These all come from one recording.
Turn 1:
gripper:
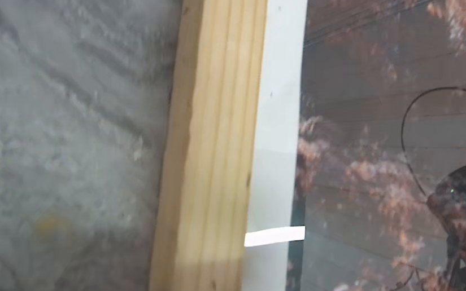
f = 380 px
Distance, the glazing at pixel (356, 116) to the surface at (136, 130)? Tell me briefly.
~0.077 meters
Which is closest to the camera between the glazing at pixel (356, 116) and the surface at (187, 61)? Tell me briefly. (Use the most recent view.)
The surface at (187, 61), it seems.
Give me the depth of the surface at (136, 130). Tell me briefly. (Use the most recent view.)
0.112 meters or so.
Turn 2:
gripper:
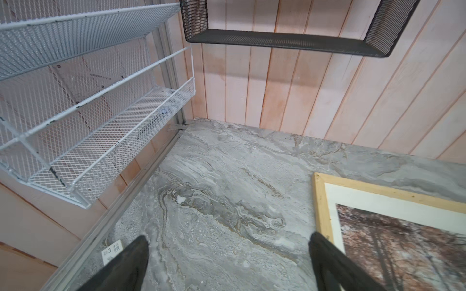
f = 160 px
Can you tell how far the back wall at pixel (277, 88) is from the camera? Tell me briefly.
0.462 meters from the camera.
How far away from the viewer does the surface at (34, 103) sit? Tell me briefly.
0.218 meters, roughly.
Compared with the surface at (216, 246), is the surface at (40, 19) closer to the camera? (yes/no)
Yes
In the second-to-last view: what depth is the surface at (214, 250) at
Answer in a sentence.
The surface at (214, 250) sits about 0.101 meters away.
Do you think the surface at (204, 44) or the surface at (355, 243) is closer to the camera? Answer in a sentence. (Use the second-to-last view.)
The surface at (204, 44) is closer.
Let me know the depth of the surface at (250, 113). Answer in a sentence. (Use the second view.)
It's roughly 0.532 meters from the lens.
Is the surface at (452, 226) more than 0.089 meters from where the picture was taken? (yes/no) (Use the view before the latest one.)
Yes
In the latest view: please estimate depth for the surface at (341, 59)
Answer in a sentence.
I'd say 0.385 meters.
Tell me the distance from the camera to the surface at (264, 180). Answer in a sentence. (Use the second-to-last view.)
I'd estimate 0.119 meters.
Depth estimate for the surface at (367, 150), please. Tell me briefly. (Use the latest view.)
0.475 meters.
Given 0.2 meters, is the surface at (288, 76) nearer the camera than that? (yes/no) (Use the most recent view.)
No
